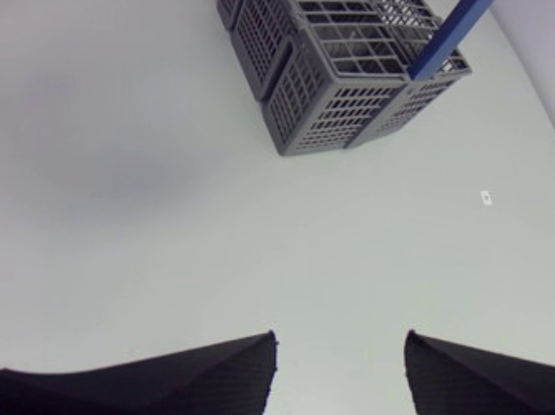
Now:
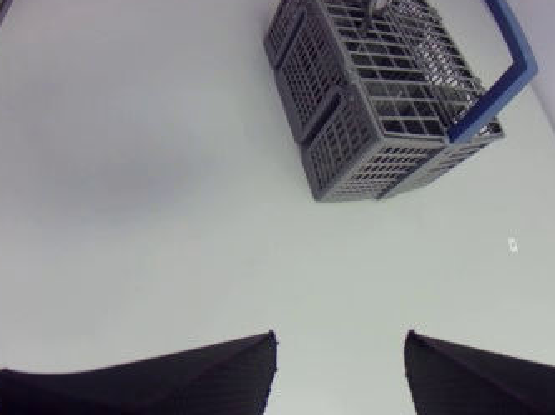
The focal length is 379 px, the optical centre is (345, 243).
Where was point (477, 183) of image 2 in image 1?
[444, 133]
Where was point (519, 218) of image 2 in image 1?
[493, 170]
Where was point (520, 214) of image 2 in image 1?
[495, 167]
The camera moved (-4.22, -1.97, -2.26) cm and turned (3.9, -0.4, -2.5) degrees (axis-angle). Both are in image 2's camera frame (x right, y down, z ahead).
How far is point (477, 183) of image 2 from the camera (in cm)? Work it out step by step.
Same point in image 1: (444, 133)
Lens distortion: too large to triangulate
Depth by eye ≈ 45.9 cm
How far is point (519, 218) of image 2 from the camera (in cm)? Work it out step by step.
Same point in image 1: (493, 170)
Lens distortion: too large to triangulate
Depth by eye ≈ 47.8 cm
